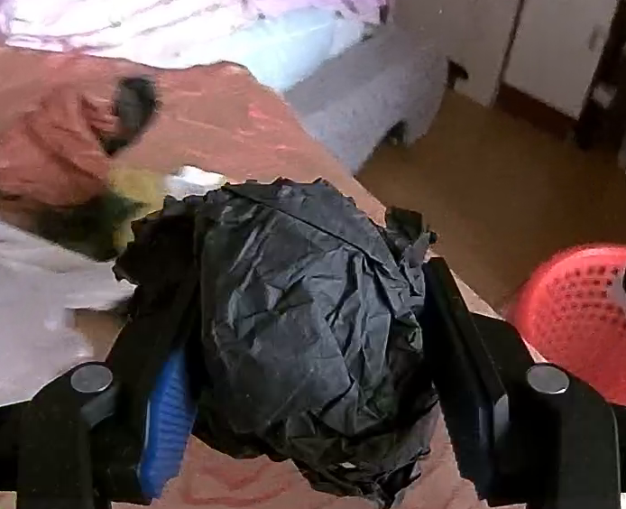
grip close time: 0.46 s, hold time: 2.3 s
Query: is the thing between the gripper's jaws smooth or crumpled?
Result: crumpled up
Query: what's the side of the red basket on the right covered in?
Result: lots of small holes
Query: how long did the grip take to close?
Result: the grip took 0.46 s to close.
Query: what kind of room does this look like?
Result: a bedroom
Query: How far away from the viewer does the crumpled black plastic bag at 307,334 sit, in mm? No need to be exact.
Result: around 92 mm
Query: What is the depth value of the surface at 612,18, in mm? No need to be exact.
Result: around 1292 mm
